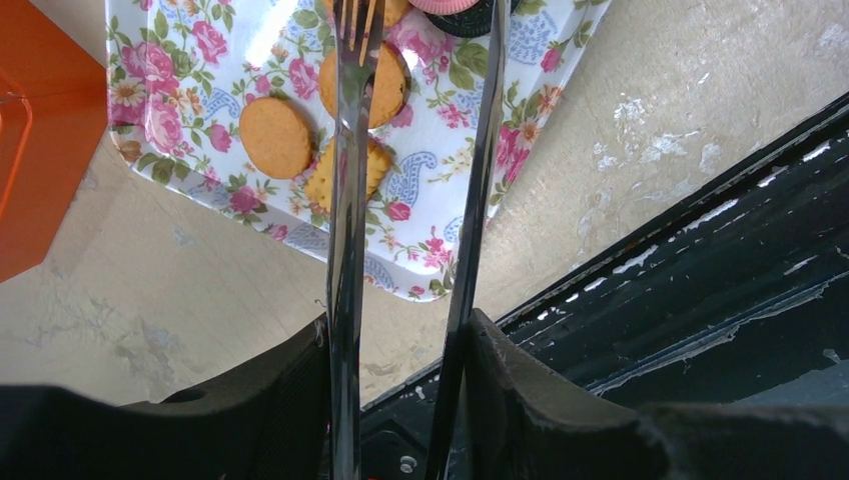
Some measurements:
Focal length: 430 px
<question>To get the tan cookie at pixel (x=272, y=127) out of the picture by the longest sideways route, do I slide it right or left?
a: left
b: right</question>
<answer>b: right</answer>
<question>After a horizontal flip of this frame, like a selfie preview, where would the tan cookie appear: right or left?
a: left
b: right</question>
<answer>b: right</answer>
